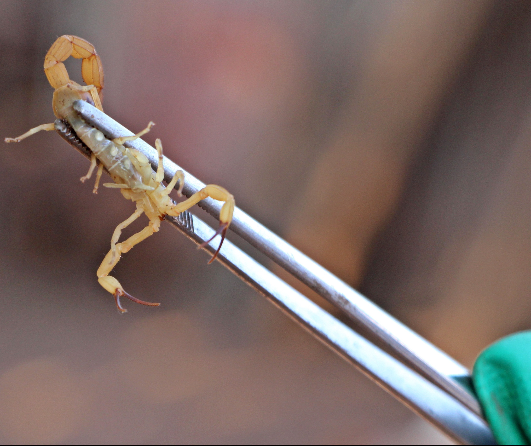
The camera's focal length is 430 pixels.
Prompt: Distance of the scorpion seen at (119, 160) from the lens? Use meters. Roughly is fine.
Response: 0.09 m.

